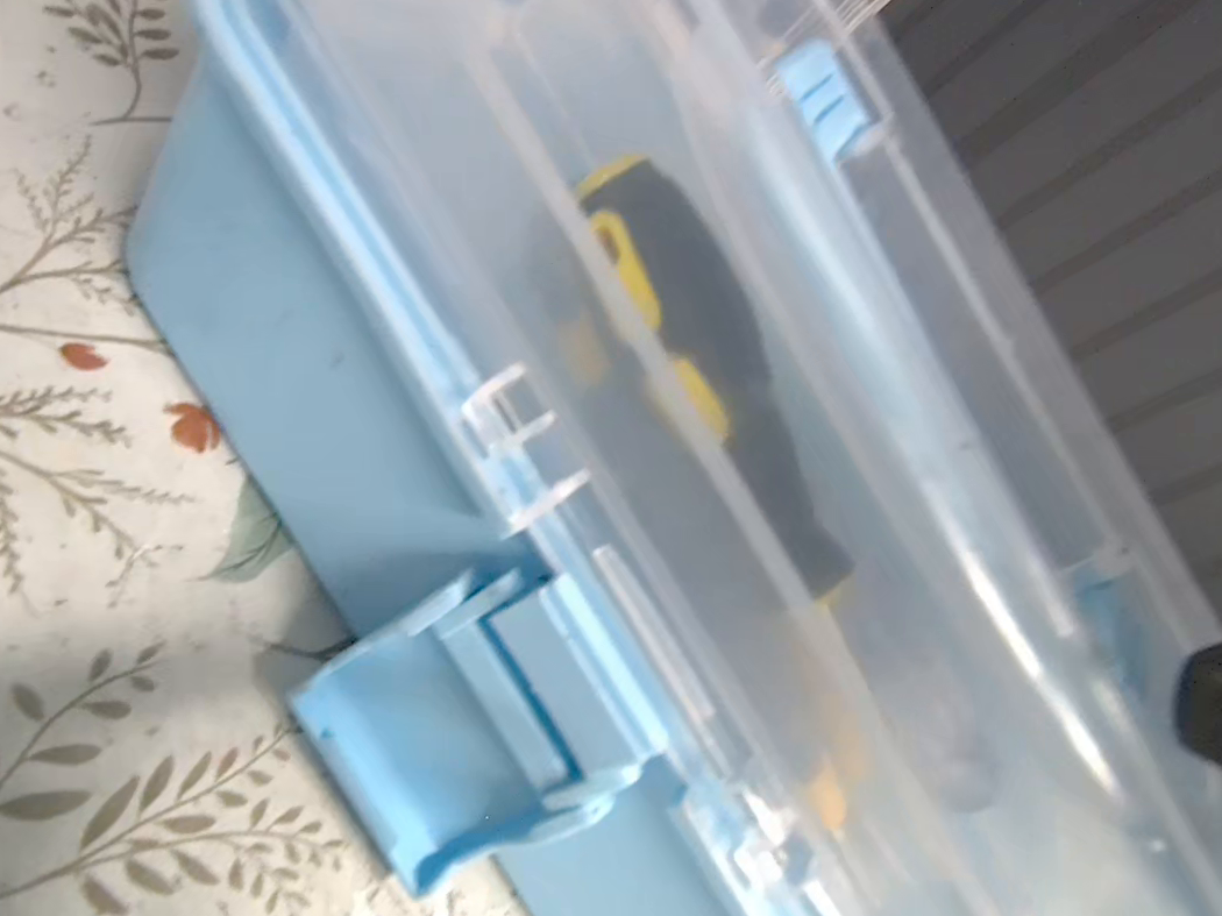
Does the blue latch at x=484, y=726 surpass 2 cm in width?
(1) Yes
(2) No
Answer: (1)
